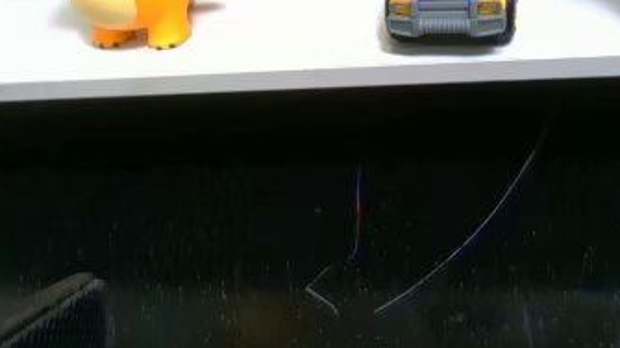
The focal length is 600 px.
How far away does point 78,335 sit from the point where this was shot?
0.096 metres
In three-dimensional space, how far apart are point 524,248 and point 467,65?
0.103 metres
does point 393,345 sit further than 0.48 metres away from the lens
no
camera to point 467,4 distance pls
0.278 metres
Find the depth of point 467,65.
0.289 metres
